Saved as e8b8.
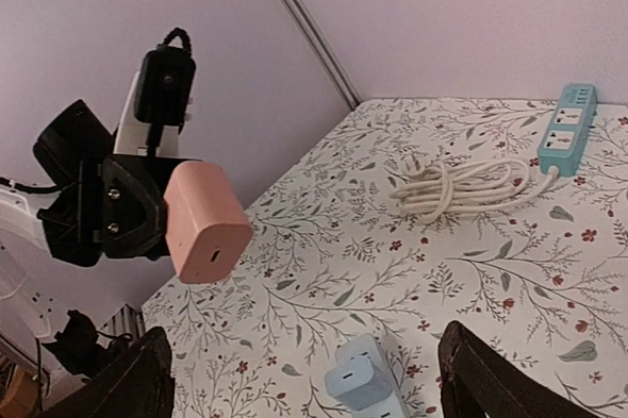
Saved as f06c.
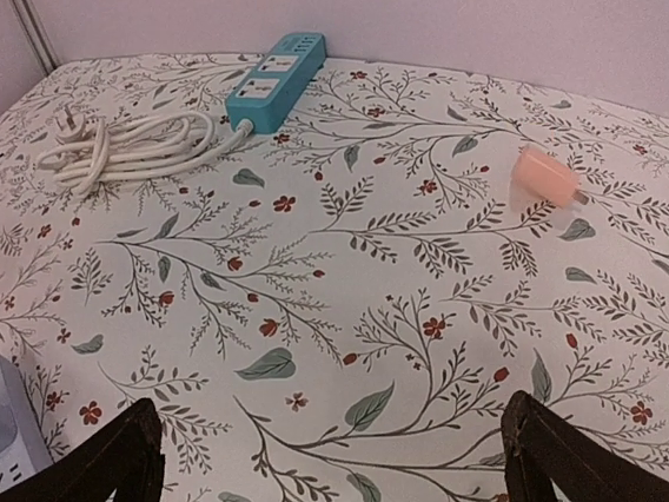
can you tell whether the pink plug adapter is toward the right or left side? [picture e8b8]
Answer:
Left.
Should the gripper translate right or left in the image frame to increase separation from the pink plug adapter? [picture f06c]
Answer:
Left.
